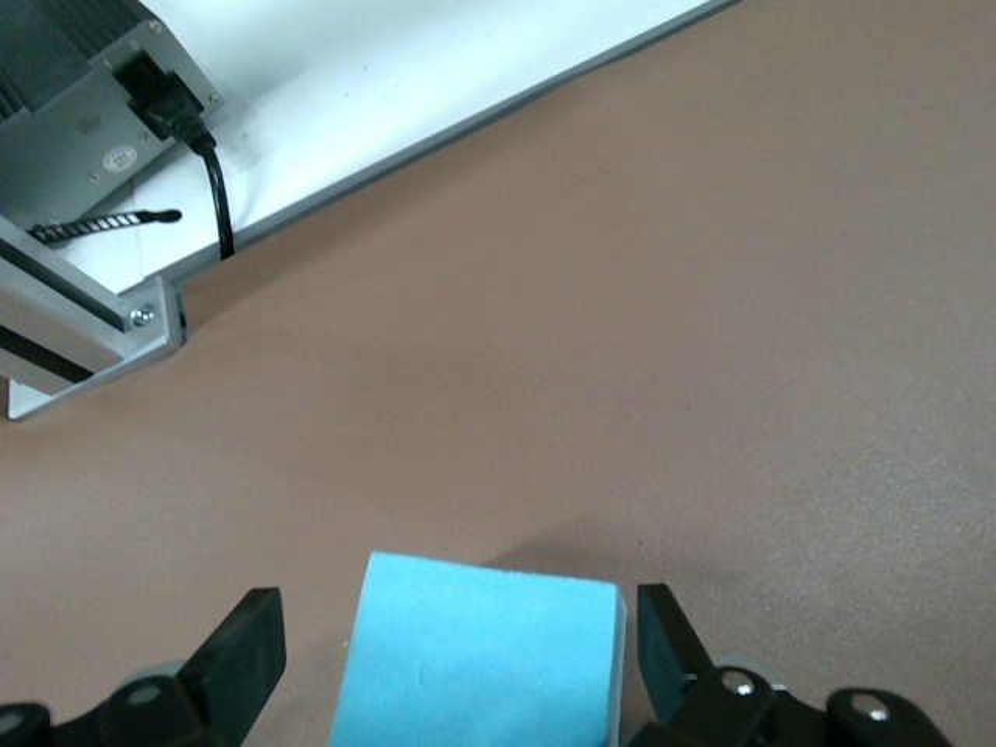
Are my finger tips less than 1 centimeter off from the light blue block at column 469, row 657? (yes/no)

no

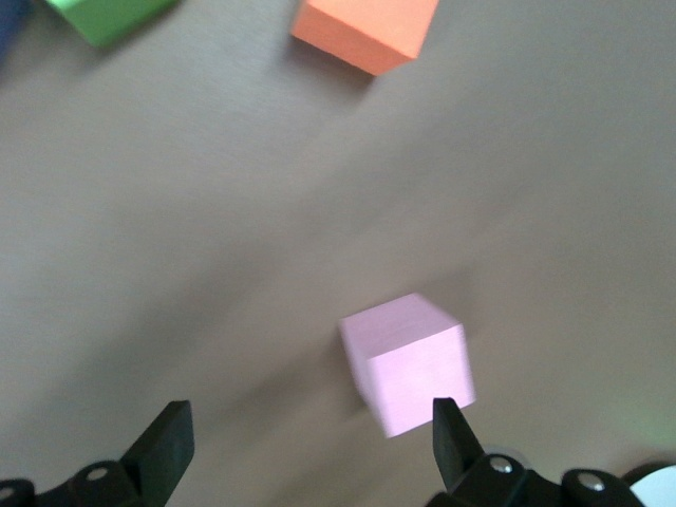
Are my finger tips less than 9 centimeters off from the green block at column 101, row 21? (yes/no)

no

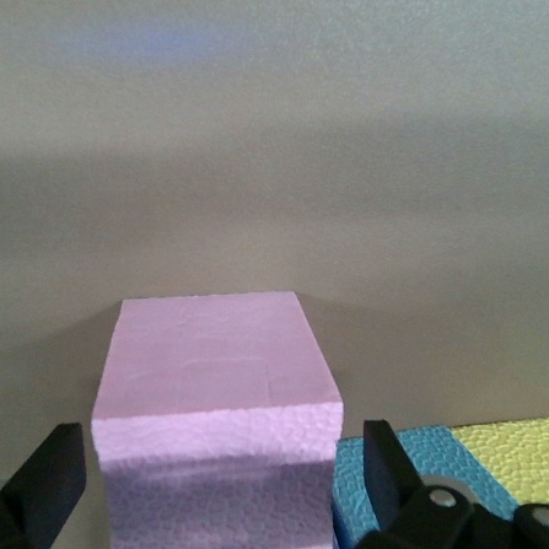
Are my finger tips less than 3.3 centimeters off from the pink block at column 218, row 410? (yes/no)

no

